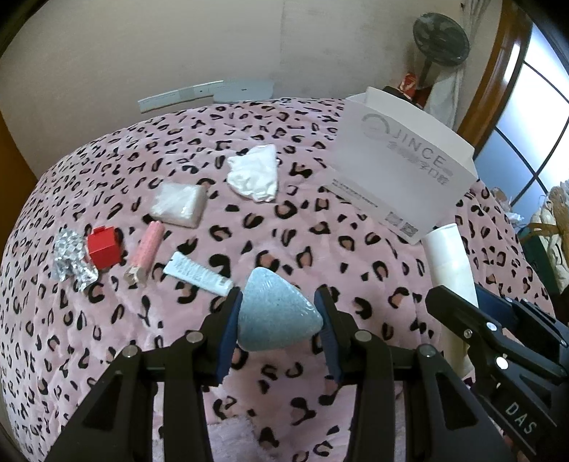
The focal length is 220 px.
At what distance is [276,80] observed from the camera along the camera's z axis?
3.525ft

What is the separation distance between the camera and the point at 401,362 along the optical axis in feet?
0.213

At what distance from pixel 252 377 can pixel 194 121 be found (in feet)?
1.920

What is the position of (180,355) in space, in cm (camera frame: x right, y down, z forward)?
(-3.7, 4.5, 6.5)

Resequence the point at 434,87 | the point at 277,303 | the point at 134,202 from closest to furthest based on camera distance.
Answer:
the point at 277,303 < the point at 134,202 < the point at 434,87

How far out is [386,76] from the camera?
111.8 cm

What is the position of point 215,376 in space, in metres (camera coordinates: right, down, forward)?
(-0.024, 0.051, 0.063)

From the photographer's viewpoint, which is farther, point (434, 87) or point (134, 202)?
point (434, 87)

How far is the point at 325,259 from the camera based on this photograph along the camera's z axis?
1.017 ft

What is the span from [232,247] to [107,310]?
0.720ft

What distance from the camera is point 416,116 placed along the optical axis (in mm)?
277

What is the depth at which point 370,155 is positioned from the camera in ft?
0.936

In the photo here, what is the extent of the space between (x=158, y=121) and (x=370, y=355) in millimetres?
702

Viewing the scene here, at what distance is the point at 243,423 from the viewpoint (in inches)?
6.76

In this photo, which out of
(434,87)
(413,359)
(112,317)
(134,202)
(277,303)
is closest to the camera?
(413,359)

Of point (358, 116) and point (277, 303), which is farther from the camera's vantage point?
point (358, 116)

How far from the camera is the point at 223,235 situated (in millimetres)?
318

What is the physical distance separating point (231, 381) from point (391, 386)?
8.76 inches

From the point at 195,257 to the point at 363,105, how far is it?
0.308 meters

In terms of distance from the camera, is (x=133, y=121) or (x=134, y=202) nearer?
(x=134, y=202)

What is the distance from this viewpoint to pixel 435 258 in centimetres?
11.2

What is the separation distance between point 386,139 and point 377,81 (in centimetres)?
135.8

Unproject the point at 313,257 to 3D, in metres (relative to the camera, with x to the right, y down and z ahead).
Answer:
(0.042, 0.038, 0.312)
